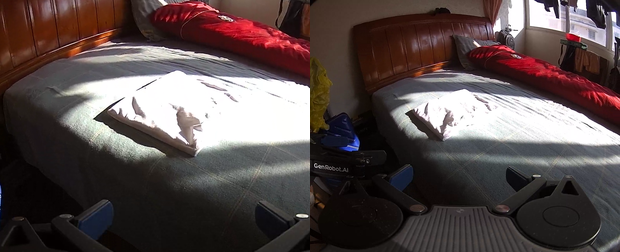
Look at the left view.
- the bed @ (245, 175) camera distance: 34 cm.
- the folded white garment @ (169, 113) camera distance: 46 cm.
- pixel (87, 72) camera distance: 75 cm.
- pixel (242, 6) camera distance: 214 cm.
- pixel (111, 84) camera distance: 64 cm.
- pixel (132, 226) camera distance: 43 cm.
